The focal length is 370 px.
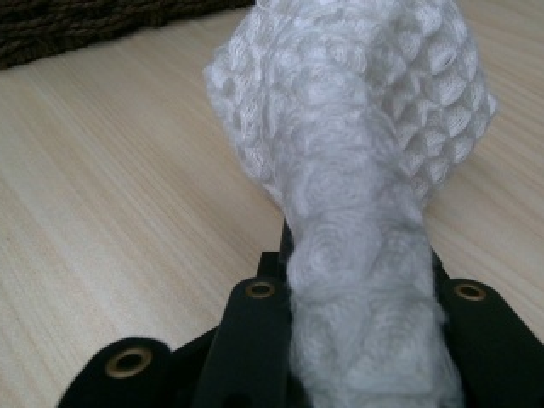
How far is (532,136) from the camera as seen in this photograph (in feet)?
0.537

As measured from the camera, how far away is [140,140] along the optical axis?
17.7cm

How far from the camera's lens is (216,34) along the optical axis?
0.689 ft

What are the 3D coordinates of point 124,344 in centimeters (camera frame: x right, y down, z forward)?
(-2.6, 2.5, 6.7)

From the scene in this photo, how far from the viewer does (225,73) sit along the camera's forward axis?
0.113 metres

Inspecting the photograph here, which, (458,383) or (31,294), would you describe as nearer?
(458,383)

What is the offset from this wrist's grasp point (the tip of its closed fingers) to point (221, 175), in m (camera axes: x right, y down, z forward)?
(-0.041, -0.019, 0.053)

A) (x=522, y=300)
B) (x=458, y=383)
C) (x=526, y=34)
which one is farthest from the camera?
(x=526, y=34)

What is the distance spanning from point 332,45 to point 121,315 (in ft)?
0.379

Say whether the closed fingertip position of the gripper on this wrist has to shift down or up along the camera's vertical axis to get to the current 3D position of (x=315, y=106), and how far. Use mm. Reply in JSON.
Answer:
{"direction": "up", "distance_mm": 27}

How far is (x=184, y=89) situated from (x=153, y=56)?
0.103ft

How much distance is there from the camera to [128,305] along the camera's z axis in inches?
5.49

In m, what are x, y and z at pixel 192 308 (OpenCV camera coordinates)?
(-0.028, 0.038, 0.137)

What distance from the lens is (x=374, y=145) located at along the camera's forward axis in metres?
0.073

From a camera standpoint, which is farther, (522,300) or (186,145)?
(186,145)

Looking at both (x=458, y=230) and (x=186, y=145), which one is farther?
(x=186, y=145)

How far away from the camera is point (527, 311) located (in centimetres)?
12.6

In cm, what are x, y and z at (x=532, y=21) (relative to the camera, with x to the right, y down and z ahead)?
(15.4, -10.8, 20.3)

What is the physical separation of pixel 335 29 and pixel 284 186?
3.9cm

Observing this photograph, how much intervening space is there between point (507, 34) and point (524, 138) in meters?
0.076

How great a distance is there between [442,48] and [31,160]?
173 millimetres

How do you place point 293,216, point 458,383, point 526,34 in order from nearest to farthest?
point 458,383 → point 293,216 → point 526,34

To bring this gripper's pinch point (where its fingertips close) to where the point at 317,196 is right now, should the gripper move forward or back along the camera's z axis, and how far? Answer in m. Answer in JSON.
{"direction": "back", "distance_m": 0.039}

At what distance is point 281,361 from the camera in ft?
0.189

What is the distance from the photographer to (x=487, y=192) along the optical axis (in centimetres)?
15.1

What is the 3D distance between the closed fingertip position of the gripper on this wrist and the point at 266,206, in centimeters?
4.9
